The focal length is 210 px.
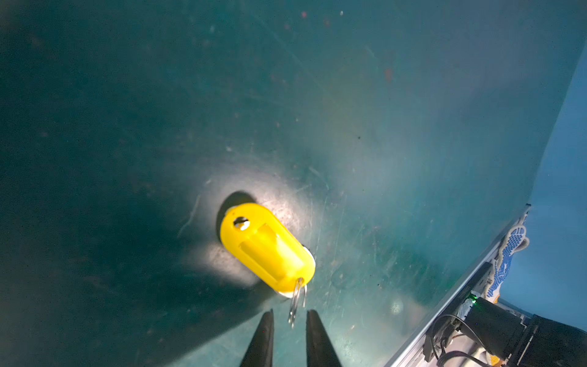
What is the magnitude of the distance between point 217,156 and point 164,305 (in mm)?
54

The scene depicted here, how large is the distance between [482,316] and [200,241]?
1.408ft

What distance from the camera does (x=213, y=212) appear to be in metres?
0.074

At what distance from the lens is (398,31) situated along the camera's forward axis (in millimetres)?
96

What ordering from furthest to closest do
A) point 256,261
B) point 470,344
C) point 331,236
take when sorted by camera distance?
point 470,344 > point 331,236 > point 256,261

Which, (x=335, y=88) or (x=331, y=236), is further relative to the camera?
(x=331, y=236)

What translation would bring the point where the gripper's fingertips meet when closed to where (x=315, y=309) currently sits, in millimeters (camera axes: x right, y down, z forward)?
(18, 9, 34)

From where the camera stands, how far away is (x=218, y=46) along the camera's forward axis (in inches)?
2.39

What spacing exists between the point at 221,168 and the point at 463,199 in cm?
24.8

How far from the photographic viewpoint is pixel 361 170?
0.112 metres

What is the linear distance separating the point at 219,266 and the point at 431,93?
0.150m

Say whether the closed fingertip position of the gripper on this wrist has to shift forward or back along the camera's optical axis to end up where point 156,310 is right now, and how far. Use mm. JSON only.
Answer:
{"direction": "back", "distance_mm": 20}

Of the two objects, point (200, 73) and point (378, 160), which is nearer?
point (200, 73)

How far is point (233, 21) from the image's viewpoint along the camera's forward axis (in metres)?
0.061

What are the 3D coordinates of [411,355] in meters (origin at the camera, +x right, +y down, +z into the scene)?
(0.170, 0.191, 0.281)

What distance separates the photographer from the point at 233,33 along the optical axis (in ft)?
0.202

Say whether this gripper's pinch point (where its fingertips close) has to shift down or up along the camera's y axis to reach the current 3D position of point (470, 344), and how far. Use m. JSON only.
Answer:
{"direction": "down", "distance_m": 0.143}

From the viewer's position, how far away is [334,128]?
9.3 cm

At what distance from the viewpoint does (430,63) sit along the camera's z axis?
116mm

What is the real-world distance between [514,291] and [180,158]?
802 millimetres

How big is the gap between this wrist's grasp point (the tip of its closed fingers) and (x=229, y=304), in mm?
27

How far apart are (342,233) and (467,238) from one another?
0.808 feet

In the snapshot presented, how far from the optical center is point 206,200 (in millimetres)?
72

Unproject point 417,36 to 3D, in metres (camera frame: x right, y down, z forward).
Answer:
(0.065, -0.080, 0.104)

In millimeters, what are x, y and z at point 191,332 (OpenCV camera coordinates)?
(-40, 48, 85)

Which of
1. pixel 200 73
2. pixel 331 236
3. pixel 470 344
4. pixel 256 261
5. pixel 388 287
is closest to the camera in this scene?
pixel 200 73

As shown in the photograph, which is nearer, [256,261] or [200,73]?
[200,73]
